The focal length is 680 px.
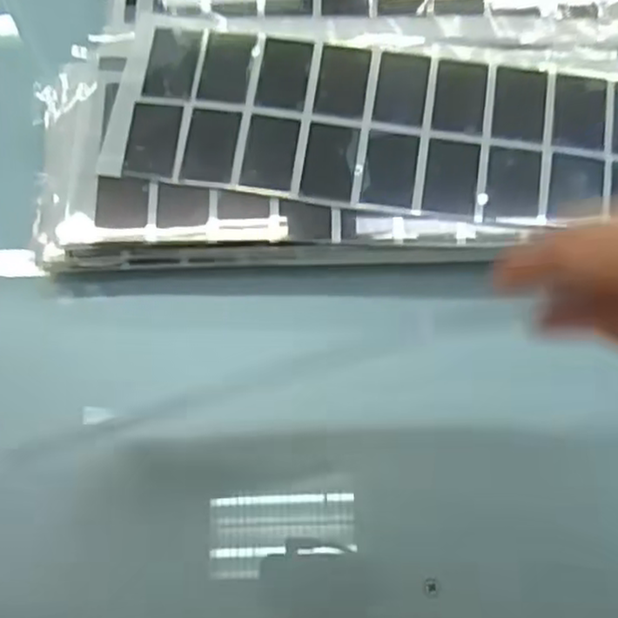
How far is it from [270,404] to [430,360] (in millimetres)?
83

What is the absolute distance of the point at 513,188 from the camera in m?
0.336

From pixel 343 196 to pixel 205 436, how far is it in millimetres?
134

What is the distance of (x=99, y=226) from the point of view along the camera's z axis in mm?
322

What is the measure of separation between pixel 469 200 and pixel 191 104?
14.2cm

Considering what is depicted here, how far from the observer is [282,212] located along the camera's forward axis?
0.328 m

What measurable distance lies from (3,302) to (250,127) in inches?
5.82

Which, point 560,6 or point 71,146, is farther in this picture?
point 560,6

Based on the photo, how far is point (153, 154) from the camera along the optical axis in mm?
337

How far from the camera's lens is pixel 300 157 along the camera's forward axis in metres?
0.337

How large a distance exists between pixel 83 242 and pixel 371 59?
6.61 inches

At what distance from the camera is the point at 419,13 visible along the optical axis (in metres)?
0.377

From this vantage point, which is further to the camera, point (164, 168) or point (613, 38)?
point (613, 38)

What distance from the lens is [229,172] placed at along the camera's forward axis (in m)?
0.333

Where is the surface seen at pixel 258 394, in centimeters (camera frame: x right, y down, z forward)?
(-2.7, 4.6, 34.4)

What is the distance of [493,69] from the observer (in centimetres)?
36.3

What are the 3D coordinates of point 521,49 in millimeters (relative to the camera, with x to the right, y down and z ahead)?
(104, -125, 369)

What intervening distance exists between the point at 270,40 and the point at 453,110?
0.098 metres

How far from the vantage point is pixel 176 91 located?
1.147ft

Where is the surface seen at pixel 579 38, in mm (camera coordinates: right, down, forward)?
(134, -131, 375)
